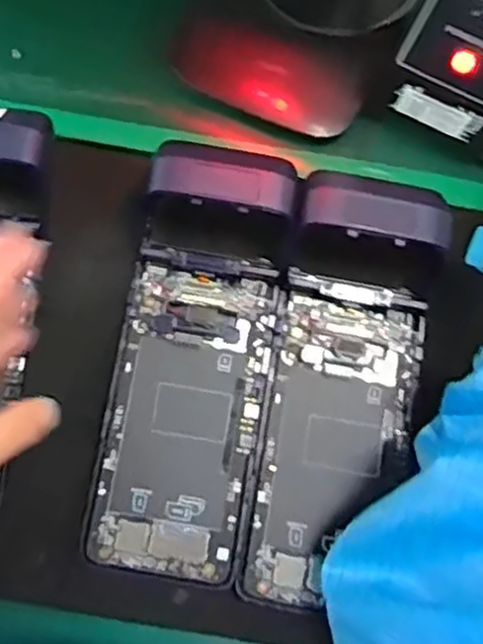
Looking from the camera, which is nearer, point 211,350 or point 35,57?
point 211,350

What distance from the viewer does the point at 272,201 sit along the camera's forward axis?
371 mm

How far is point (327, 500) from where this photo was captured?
1.255 feet

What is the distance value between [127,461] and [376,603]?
5.33 inches

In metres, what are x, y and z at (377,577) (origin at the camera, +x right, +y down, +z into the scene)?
(0.061, 0.115, 0.342)

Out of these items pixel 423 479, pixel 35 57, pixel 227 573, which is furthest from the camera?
pixel 35 57

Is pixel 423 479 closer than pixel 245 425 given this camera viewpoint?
Yes

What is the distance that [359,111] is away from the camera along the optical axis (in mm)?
421

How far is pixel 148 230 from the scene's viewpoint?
0.397m

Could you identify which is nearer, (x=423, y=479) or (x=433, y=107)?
(x=423, y=479)

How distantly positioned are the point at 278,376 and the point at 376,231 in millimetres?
93

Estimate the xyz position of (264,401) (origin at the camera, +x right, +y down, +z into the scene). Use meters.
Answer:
(0.011, 0.041, 0.386)

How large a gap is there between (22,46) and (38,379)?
8.32 inches

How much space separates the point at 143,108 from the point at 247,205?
0.118 meters

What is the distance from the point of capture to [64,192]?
40.4cm

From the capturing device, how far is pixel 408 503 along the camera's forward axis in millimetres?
324

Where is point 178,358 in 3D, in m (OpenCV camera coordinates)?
(-0.034, 0.019, 0.385)

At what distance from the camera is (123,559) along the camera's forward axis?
36.6 cm

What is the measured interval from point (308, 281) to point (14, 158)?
0.173 m

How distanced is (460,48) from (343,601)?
273mm

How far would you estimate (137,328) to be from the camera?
38.6cm

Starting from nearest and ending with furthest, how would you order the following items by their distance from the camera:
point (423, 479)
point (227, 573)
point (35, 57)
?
point (423, 479)
point (227, 573)
point (35, 57)

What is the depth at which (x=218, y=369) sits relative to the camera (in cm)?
38.7
